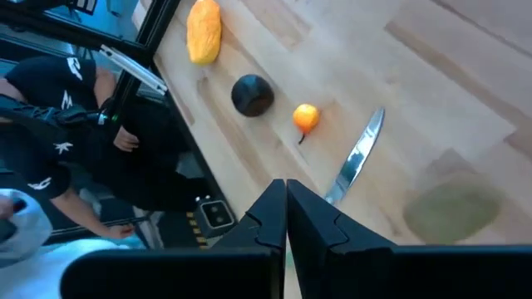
What's the real length of the olive-brown fruit, longest dimension? Roughly is fine. Tell me briefly.
Answer:
Roughly 7 centimeters.
In this picture, how far from the camera is the olive-brown fruit? Roughly is fine. Answer in a sentence.
Answer:
The depth is 24 centimeters.
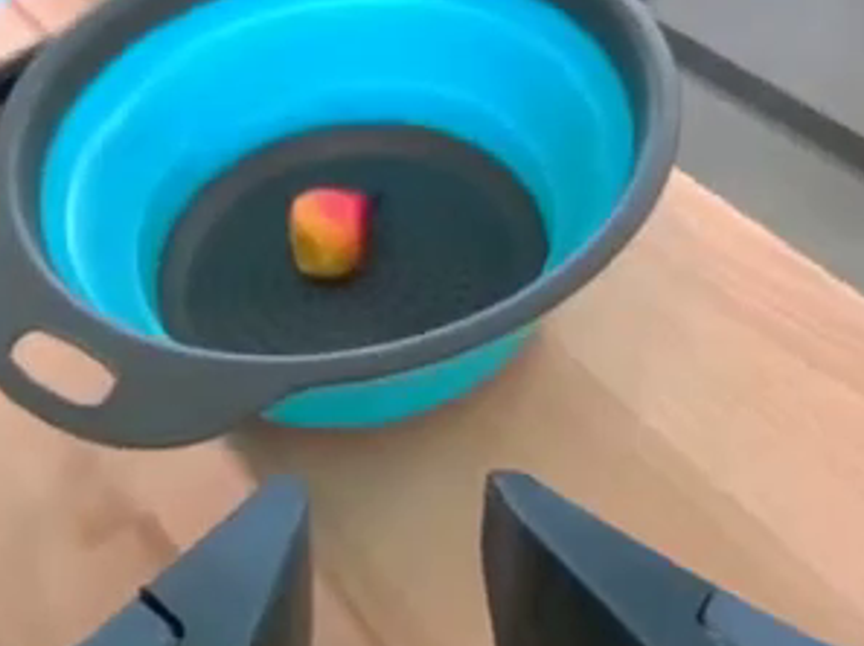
In this picture, how far from the camera is the small red-orange fruit? Roughly is fine. Answer in a sentence.
Answer:
The depth is 32 centimeters.
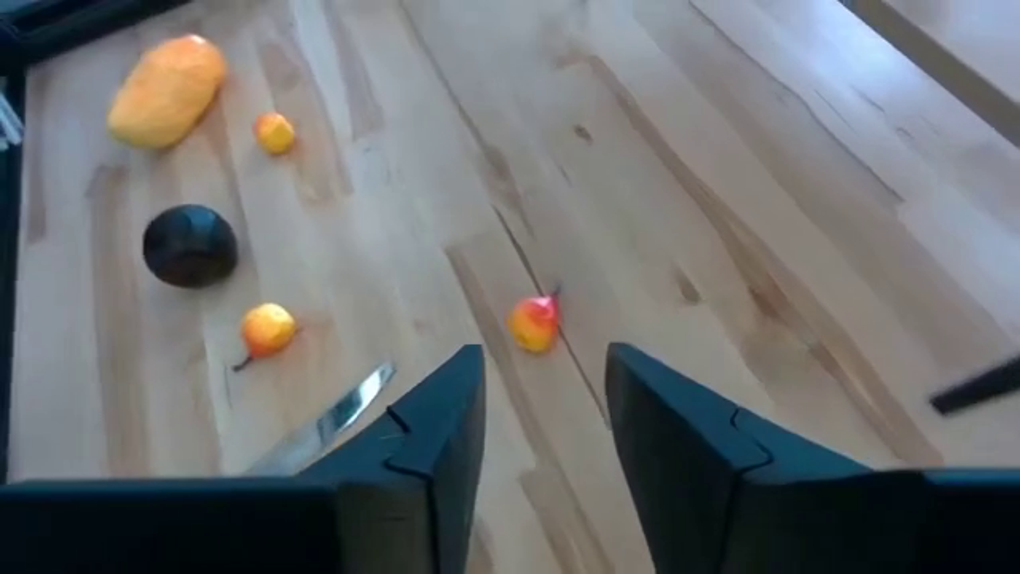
In this picture, how far from the camera is the red fruit? Roughly is fine. Answer in a sentence.
Answer:
The depth is 30 centimeters.
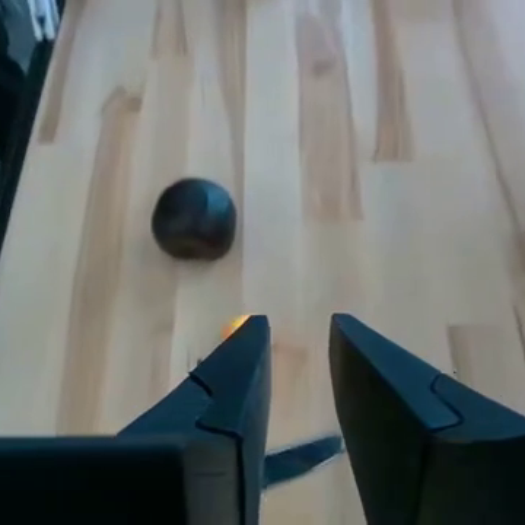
In this picture, how far from the camera is the black fruit? Roughly is fine. Answer in a sentence.
Answer:
The depth is 30 centimeters.
